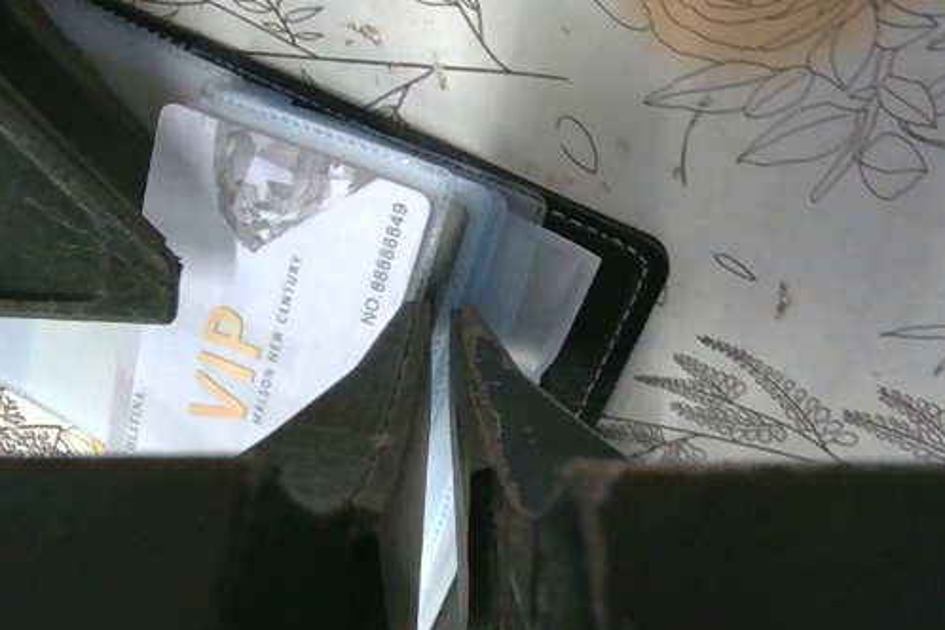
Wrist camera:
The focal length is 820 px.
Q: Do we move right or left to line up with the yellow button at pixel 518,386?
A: Not in the image.
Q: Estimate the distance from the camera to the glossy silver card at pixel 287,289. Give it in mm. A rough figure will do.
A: 159
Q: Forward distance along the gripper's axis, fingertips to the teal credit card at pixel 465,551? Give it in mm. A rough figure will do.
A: No teal credit card visible.
